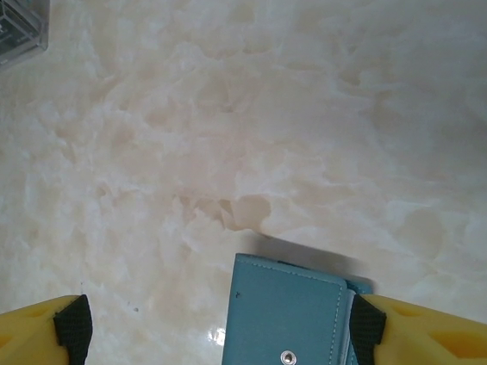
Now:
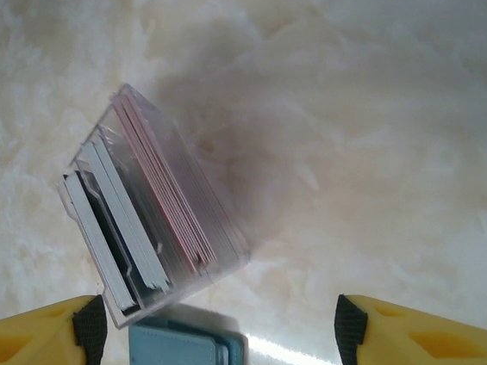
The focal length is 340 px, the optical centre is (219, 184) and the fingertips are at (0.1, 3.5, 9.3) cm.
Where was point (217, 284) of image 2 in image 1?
[345, 224]
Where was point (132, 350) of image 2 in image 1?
[236, 284]
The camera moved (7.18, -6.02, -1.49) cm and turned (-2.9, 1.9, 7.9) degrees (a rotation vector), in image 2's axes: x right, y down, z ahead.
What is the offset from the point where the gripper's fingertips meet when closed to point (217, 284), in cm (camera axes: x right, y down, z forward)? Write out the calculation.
Match in image 1: (345, 224)
Lens distortion: small
With the camera's turn undone = (345, 224) rotated by (2.9, -1.9, -7.9) degrees = (335, 190)
Shift in x = 335 - 217 = 118 px
Pixels from centre = 335 - 219 = 116 px
Depth = (focal length * move right - pixels from centre * move ahead) / shift = (340 * 7.18 - 116 * (-1.49)) / 118 = (2441.2 - (-172.84)) / 118 = 2614.04 / 118 = 22.2 cm
Right of the camera = (x - centre x) * depth / focal length = (217 - 219) * 22.2 / 340 = -0.1 cm
Down from the camera = (y - centre y) * depth / focal length = (284 - 184) * 22.2 / 340 = 6.5 cm
From the fingertips = (right, down, depth) - fingertips = (-0.1, 6.5, 22.2) - (0.1, 3.5, 9.3) = (-0.2, 3.0, 12.9) cm
If I closed now, would that point be between the fingertips? no
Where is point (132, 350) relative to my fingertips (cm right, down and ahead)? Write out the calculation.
Match in image 1: (236, 284)
Lens distortion: small
With the camera's turn undone = (236, 284) rotated by (2.9, -1.9, -7.9) degrees = (237, 263)
Shift in x = 237 - 132 = 105 px
Pixels from centre = 237 - 219 = 18 px
Depth = (focal length * move right - pixels from centre * move ahead) / shift = (340 * 7.18 - 18 * (-1.49)) / 105 = (2441.2 - (-26.82)) / 105 = 2468.02 / 105 = 23.5 cm
Right of the camera ~ -6.1 cm
Down from the camera ~ 11.6 cm
From the fingertips = (right, down, depth) - fingertips = (-6.1, 11.6, 23.5) - (0.1, 3.5, 9.3) = (-6.2, 8.1, 14.2) cm
If I closed now, would that point be between the fingertips? no
